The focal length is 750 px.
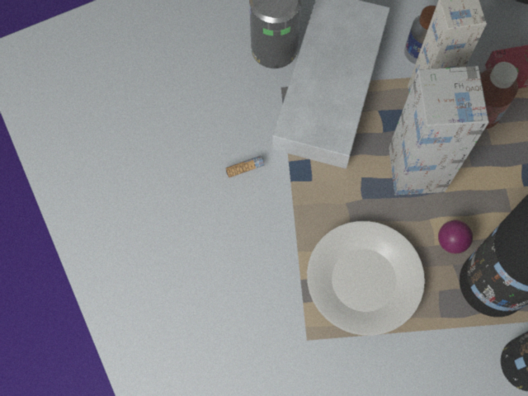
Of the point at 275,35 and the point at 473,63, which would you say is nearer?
the point at 275,35

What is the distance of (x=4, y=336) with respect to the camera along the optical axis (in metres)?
1.804

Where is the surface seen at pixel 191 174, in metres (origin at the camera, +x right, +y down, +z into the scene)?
(-0.096, -0.031, 1.000)

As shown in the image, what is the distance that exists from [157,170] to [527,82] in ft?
1.698

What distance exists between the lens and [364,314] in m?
0.927

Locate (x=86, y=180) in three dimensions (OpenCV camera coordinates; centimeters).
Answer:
(-23.6, -2.4, 99.8)

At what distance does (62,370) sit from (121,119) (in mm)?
950

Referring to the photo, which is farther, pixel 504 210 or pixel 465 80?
pixel 504 210

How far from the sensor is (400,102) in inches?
40.78

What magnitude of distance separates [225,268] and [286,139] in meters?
0.184

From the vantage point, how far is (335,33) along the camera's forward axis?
102.5 centimetres

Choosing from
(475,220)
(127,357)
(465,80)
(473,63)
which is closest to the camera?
(465,80)

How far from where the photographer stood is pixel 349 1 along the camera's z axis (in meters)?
1.043

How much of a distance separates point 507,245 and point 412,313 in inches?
7.52

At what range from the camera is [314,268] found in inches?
36.92

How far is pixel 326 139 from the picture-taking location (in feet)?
3.181

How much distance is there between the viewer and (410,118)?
86.8 cm

